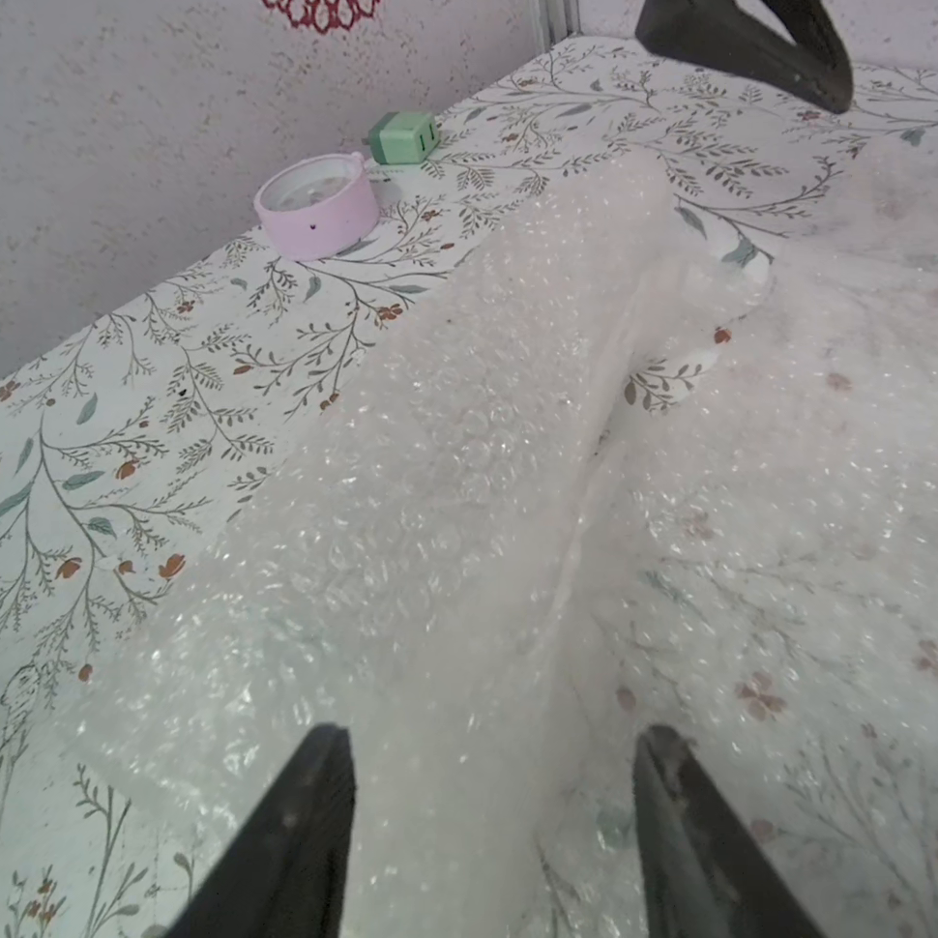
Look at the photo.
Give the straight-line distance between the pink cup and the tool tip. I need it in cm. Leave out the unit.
43.6

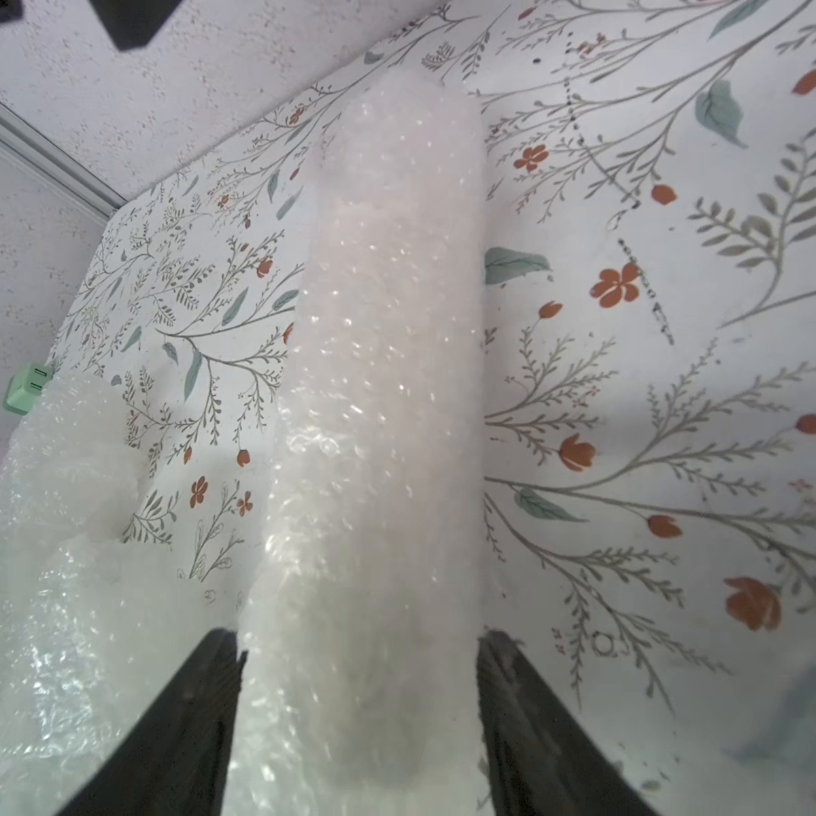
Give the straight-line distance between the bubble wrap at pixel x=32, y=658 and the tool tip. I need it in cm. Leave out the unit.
13.6

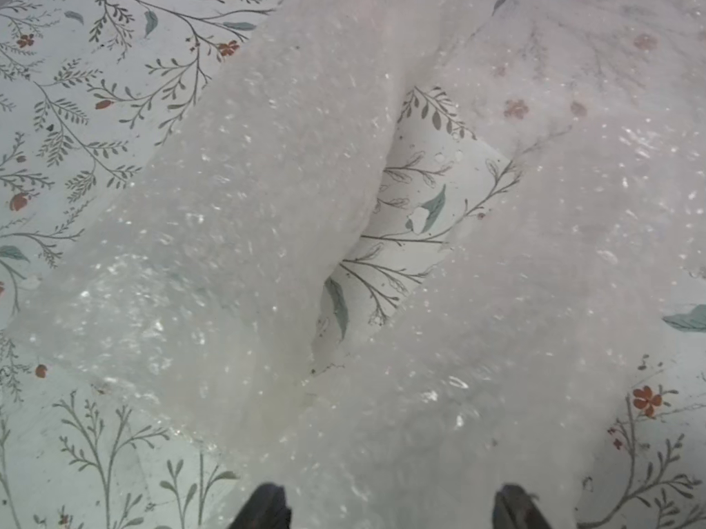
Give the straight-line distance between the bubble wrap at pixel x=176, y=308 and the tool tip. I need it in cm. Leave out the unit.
10.3

